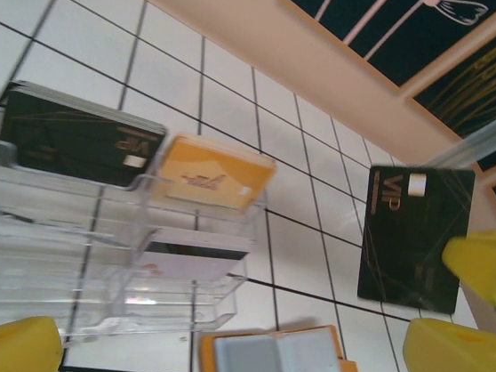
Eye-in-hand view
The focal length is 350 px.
Question: how far the black card from gripper fingers
Options: 15.1 cm | 8.5 cm
Answer: 15.1 cm

